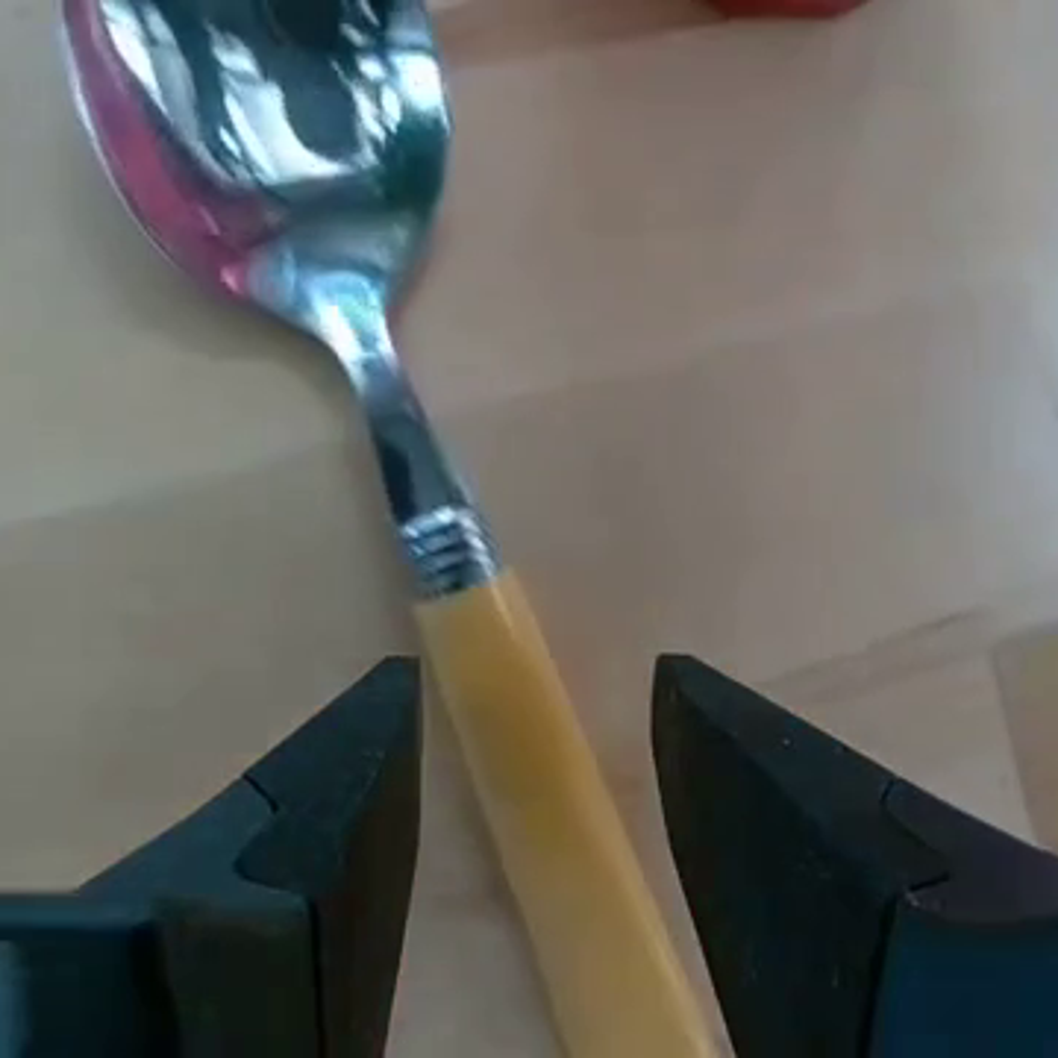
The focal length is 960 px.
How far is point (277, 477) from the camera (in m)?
0.120
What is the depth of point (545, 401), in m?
0.127
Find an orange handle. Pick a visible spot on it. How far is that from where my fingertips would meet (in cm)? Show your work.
Where the fingertips would meet: at (550, 703), depth ≈ 11.0 cm
Orange handle: at (621, 997), depth ≈ 12.2 cm
Forward = object depth − fingertip depth = 12.2 − 11.0 = 1.2 cm
Right of the fingertips ≈ 1.0 cm
Down from the fingertips ≈ 4.0 cm
Straight-line distance = √(forward² + right² + down²) = √(1.2² + 1.0² + 4.0²) = 4.3 cm
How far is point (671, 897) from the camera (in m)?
0.131
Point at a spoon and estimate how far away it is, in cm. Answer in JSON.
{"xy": [263, 113], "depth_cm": 10.9}
